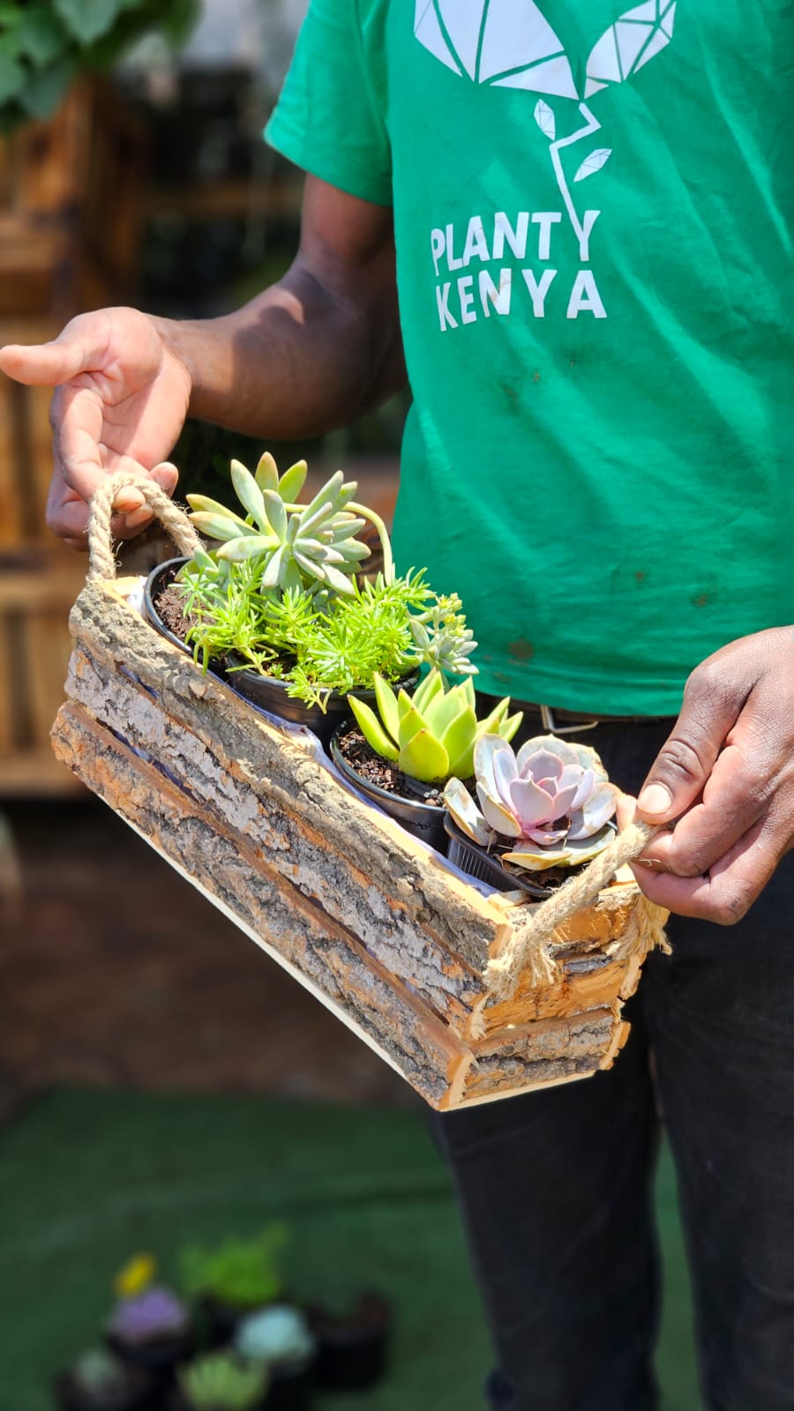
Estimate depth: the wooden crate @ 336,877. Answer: about 1.042 m
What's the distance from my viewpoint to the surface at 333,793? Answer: about 1.028 m
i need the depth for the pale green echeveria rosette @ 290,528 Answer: about 1.089 m
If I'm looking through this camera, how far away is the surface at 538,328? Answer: about 1.135 m
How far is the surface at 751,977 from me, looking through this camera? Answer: about 1.121 m
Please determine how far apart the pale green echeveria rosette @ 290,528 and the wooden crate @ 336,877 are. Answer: about 0.187 m
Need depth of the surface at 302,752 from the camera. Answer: about 1.049 m
